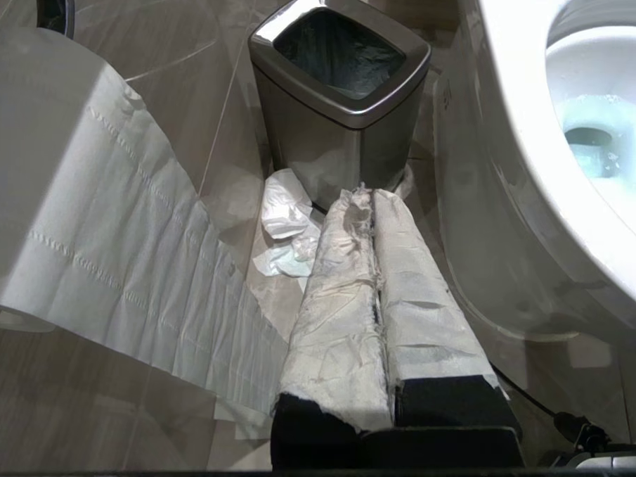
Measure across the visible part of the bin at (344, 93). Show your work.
Real size ≈ 25.0 cm
Edge pixels: (263, 112), (425, 75)
Apparent size = sqrt((425 - 263)^2 + (112 - 75)^2) = 166 px
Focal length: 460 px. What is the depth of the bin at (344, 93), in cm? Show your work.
Depth = focal length * real size / apparent size = 460 * 25.0 / 166 = 69.3 cm
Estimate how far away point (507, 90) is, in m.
0.421
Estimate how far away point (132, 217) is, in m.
0.206
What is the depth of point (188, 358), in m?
0.277
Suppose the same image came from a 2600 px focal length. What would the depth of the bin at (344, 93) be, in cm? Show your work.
Depth = focal length * real size / apparent size = 2600 * 25.0 / 166 = 391.6 cm
